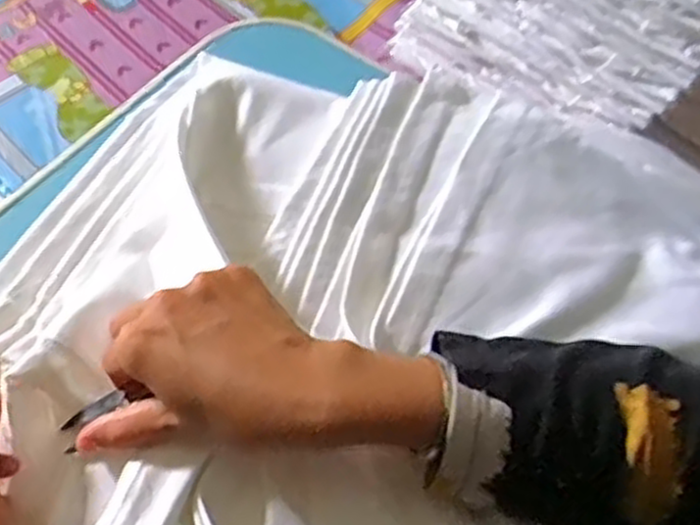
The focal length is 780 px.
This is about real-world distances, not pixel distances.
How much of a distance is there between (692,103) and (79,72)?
0.67m

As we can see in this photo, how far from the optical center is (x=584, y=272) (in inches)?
17.90

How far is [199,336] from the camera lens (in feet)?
1.16

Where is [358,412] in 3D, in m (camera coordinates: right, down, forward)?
(0.003, 0.063, 0.342)

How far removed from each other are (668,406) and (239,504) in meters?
0.20

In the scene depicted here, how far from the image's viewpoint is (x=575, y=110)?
2.535ft

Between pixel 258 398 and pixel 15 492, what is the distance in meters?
0.14

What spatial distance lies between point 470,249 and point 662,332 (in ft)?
0.38

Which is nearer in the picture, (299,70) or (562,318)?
(562,318)

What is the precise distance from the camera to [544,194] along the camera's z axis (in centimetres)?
46.5

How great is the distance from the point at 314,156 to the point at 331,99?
0.05 m

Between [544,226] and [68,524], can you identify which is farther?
[544,226]

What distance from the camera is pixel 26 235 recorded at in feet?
1.58

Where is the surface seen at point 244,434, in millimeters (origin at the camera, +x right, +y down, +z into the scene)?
(-46, 73, 346)

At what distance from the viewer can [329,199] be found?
17.98 inches

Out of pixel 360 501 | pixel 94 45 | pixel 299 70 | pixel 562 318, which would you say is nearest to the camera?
pixel 360 501

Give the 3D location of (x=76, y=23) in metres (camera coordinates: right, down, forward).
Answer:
(-0.327, -0.288, 0.906)

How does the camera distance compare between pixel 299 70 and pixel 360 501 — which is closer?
pixel 360 501

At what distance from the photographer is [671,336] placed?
1.440ft

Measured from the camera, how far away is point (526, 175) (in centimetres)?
46.7

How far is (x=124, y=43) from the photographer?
35.35 inches

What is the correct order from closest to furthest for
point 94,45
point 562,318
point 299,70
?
point 562,318 < point 299,70 < point 94,45

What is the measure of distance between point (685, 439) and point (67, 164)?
1.320 feet
